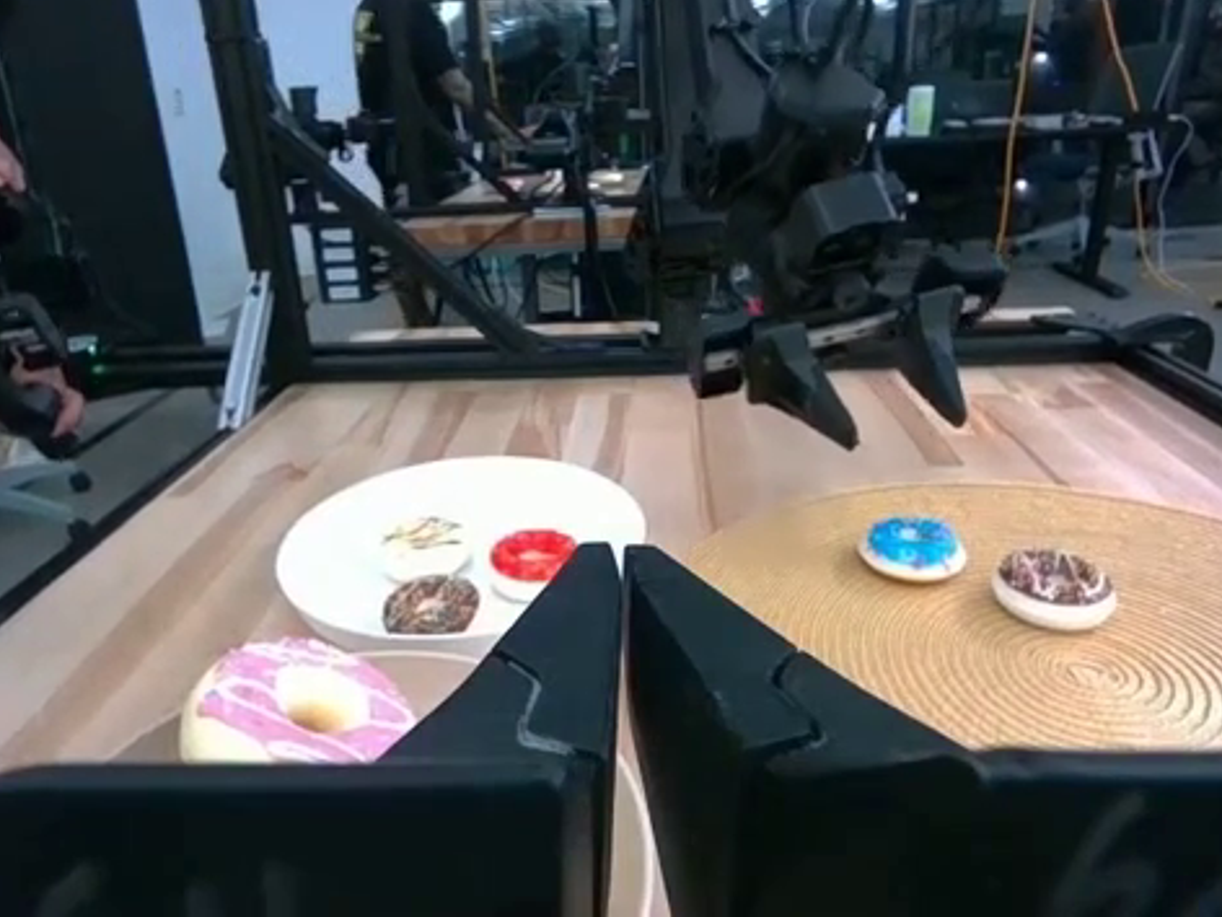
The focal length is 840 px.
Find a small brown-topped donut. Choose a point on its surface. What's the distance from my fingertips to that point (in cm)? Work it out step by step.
Where the fingertips would meet: pixel (638, 595), depth ≈ 10.9 cm
Small brown-topped donut: pixel (433, 604), depth ≈ 39.6 cm
Forward = object depth − fingertip depth = 39.6 − 10.9 = 28.7 cm
Right of the fingertips ≈ -6.8 cm
Down from the fingertips ≈ 5.4 cm
Total distance = √(forward² + right² + down²) = √(28.7² + (-6.8)² + 5.4²) = 30.0 cm
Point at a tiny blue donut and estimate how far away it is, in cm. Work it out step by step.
Position in the image: (910, 550)
Edge pixels: (860, 549), (961, 549)
Apparent span = 961 − 860 = 101 px
Real span ≈ 4.8 cm
Distance = focal length × real span ÷ apparent span = 840 × 4.8 ÷ 101 = 39.9 cm
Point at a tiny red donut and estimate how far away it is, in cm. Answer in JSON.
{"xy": [532, 555], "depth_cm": 42.9}
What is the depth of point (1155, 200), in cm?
403.7
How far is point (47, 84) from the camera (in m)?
2.885
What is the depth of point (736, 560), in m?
0.448
